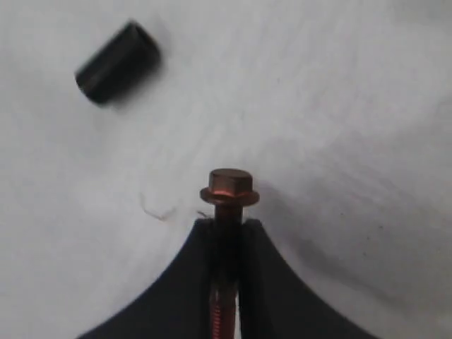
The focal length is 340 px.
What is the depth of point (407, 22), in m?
0.117
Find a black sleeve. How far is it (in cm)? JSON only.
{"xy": [116, 64], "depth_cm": 13.2}
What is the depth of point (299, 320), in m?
0.065
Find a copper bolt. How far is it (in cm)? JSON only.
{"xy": [229, 189], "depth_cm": 10.4}
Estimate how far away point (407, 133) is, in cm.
12.0
